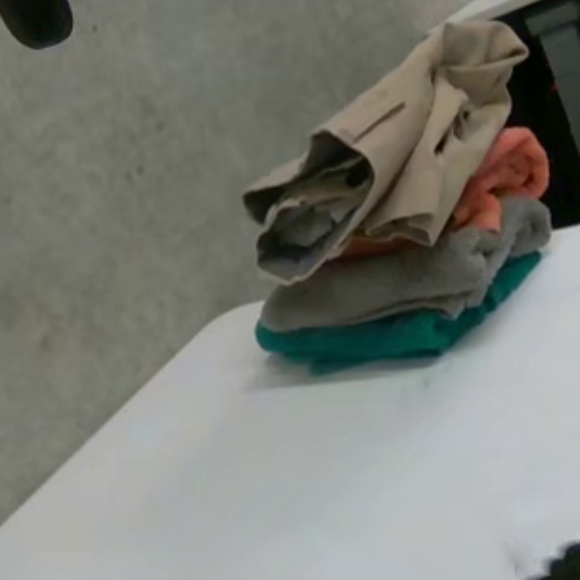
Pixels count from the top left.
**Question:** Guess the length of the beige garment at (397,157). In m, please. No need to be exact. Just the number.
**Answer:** 0.26

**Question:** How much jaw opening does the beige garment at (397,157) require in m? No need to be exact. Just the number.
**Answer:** 0.11

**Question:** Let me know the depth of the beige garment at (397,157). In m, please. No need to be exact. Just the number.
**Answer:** 0.54

